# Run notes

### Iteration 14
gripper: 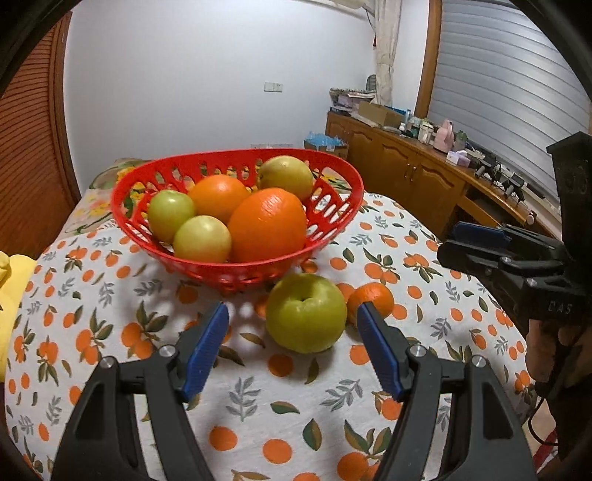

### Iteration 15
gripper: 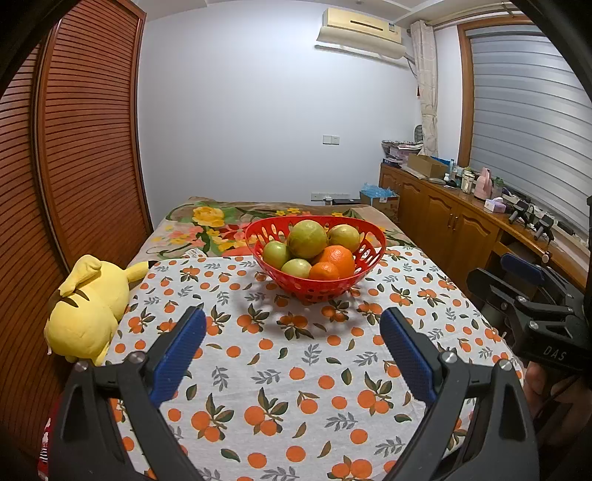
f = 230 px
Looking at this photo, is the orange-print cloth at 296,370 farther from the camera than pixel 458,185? no
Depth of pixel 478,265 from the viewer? about 108.6 centimeters
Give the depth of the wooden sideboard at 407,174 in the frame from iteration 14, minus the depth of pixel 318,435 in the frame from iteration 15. 113.3 centimeters
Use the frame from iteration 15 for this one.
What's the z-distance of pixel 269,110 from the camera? about 184.6 centimeters
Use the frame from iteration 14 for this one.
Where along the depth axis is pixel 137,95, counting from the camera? about 124.3 centimeters
